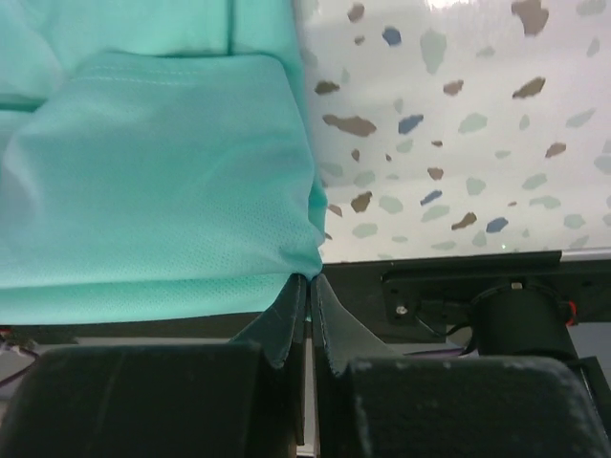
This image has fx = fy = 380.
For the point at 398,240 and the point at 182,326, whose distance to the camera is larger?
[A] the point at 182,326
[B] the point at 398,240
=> [A] the point at 182,326
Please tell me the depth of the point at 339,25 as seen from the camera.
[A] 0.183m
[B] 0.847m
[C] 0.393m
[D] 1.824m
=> [A] 0.183m
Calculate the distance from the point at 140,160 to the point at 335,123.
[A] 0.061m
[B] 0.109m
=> [B] 0.109m
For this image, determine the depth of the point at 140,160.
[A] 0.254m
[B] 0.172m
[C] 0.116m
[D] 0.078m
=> [B] 0.172m
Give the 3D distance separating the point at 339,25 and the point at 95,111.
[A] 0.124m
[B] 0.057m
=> [A] 0.124m
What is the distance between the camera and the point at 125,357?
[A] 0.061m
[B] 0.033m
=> [B] 0.033m
